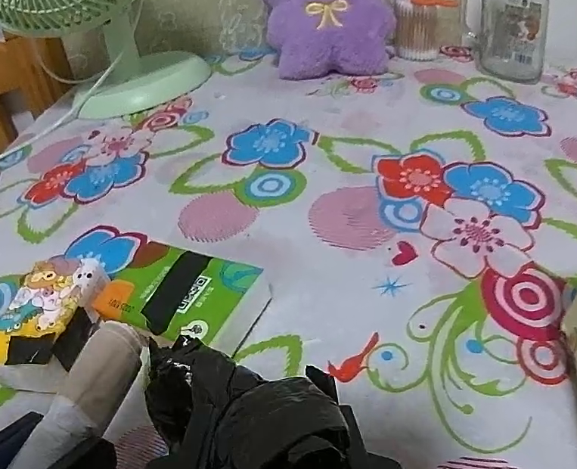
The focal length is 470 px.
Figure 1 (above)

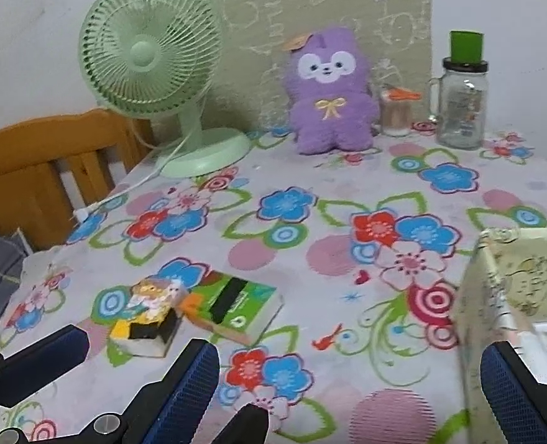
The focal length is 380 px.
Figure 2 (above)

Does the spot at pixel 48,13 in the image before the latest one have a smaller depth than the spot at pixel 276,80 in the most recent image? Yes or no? yes
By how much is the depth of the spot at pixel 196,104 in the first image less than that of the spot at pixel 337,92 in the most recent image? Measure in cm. 9.7 centimetres
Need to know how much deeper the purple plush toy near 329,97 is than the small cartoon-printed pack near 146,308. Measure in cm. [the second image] 23.8 centimetres
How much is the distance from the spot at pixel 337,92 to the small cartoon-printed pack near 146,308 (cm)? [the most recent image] 42.1 centimetres
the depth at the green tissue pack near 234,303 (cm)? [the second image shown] 31.7 centimetres
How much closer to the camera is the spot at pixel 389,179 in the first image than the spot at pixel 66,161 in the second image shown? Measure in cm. 50.7 centimetres
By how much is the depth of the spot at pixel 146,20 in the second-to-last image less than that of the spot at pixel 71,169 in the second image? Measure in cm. 23.9 centimetres
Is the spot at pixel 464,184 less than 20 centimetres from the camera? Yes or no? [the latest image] no
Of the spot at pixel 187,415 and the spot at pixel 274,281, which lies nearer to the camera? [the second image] the spot at pixel 187,415
